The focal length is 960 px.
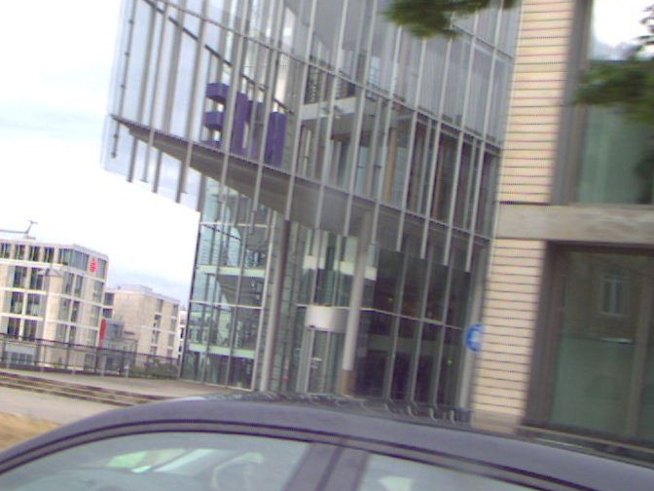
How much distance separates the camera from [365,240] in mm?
35941

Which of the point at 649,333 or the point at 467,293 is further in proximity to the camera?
the point at 467,293

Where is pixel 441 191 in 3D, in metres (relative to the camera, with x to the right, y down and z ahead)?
(4.39, -2.02, 40.16)

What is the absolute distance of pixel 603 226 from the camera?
46.1 feet

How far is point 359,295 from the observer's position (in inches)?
1403

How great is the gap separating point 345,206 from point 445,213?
18.3ft

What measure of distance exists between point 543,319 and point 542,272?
24.8 inches

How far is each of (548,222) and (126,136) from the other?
1636 cm

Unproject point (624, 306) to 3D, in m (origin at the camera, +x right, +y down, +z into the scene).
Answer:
(4.49, 0.94, 15.92)

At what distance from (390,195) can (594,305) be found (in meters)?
22.6

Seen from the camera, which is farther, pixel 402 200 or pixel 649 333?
pixel 402 200

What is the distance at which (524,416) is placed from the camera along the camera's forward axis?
1395 centimetres

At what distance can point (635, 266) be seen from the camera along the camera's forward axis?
15.8 meters

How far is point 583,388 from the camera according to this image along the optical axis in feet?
46.9

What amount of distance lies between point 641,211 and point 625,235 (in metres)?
0.35

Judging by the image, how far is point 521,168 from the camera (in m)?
14.6

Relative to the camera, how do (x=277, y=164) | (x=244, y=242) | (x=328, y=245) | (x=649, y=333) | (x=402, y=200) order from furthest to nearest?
(x=244, y=242) → (x=328, y=245) → (x=402, y=200) → (x=277, y=164) → (x=649, y=333)

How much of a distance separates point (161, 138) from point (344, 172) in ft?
40.0

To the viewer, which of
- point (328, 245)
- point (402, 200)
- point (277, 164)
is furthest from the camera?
point (328, 245)

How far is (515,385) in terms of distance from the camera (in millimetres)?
14047

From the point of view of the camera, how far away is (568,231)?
1418 cm

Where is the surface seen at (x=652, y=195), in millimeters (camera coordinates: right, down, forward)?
(4972, -704, 16357)
